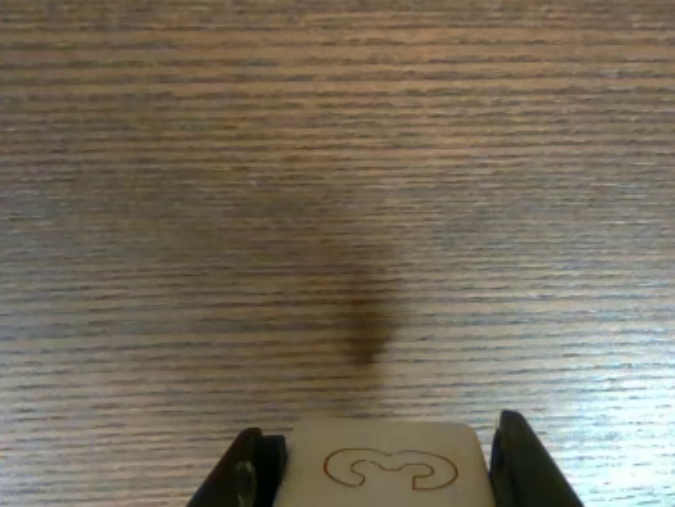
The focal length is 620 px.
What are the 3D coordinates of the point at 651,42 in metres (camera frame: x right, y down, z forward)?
(0.058, -0.039, 0.109)

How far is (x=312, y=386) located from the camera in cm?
12.0

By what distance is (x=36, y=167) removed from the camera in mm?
111

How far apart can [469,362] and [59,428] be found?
0.080 meters

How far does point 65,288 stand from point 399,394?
66 mm

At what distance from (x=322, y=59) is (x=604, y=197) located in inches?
2.31

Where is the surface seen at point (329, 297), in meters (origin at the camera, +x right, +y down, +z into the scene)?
(-0.001, 0.008, 0.117)

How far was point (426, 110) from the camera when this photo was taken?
0.361 feet

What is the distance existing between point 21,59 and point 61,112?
11mm

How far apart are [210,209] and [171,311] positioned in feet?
0.068

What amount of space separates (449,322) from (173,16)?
75mm

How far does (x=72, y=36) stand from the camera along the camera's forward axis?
106 mm

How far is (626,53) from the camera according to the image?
0.109 meters

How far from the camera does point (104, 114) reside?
0.109m

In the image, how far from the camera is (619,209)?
115 millimetres

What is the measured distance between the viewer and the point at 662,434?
0.409 ft

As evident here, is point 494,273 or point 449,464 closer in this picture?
point 449,464

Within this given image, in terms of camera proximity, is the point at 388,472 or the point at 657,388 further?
the point at 657,388

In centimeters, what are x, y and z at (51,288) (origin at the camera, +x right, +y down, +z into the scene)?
(-5.2, 0.6, 11.5)

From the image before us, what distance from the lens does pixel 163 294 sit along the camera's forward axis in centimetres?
11.6

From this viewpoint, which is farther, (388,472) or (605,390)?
(605,390)
